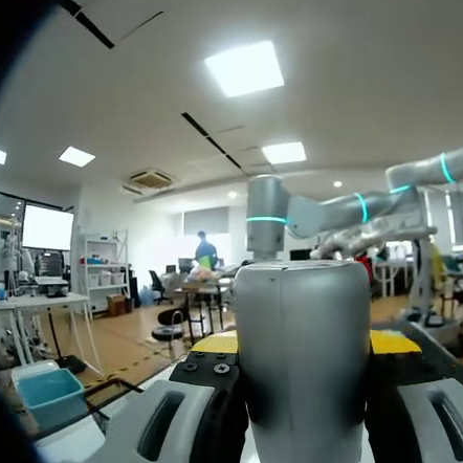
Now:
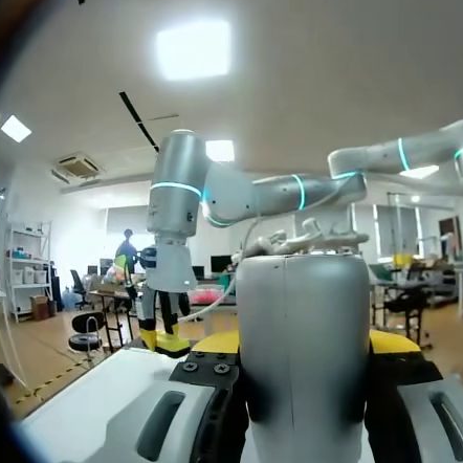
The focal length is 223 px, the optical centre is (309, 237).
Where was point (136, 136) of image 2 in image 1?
[206, 148]
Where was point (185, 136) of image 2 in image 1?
[268, 180]
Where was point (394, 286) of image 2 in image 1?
[462, 277]
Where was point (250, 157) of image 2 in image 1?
[319, 156]
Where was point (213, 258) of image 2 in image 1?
[292, 252]
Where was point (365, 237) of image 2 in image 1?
[433, 229]
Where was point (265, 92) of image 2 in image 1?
[324, 96]
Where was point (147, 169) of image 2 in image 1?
[219, 175]
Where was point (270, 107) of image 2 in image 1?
[331, 109]
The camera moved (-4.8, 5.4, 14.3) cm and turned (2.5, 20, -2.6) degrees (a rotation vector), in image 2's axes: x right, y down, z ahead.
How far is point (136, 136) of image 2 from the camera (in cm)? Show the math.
Same point in image 1: (206, 148)
Lens distortion: too large to triangulate
Estimated depth ≈ 203.3 cm
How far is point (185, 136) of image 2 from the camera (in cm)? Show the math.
Same point in image 1: (268, 180)
Lens distortion: too large to triangulate
Estimated depth ≈ 32.0 cm
